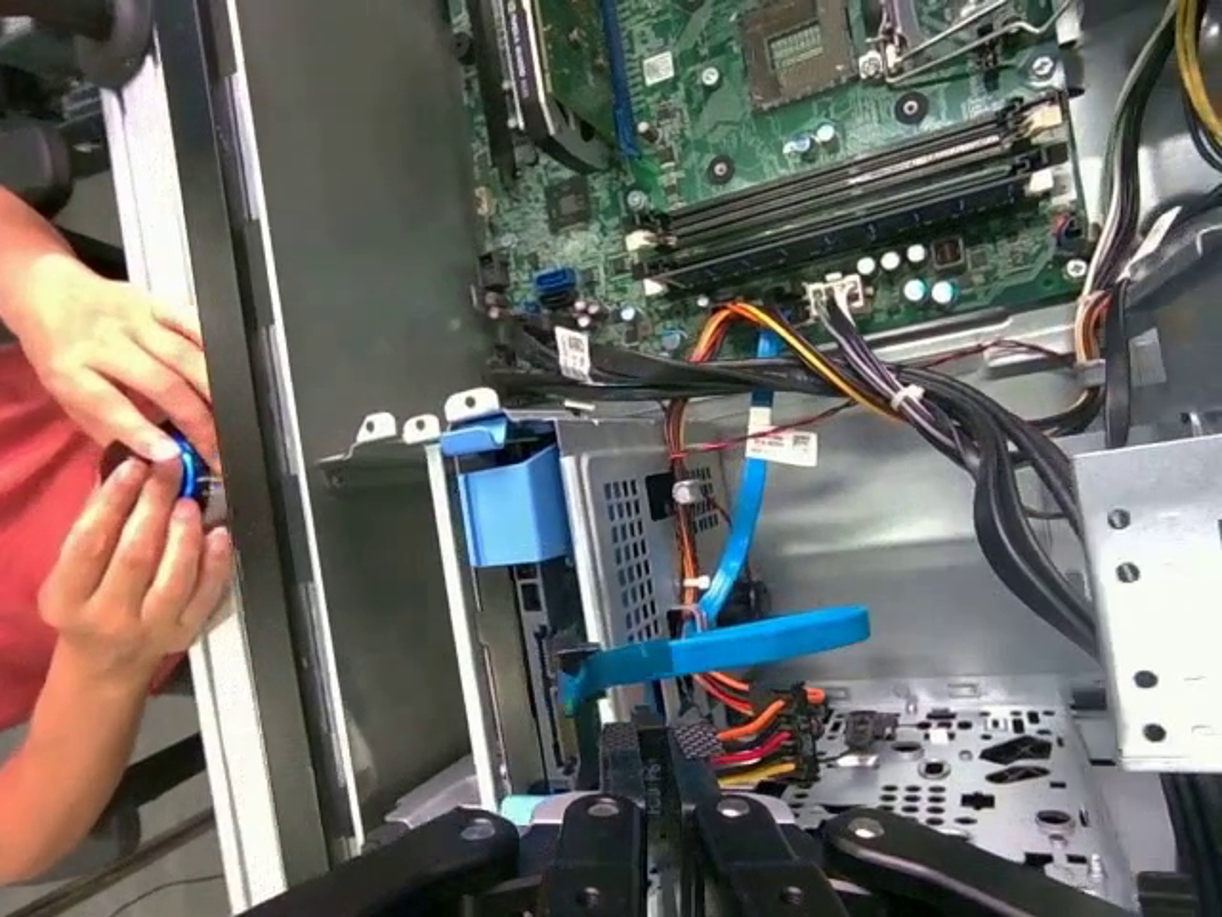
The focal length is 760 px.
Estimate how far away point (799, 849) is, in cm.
10.4
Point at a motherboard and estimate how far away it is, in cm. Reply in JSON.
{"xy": [684, 153], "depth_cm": 32.3}
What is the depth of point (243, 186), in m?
0.225
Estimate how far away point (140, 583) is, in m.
0.427
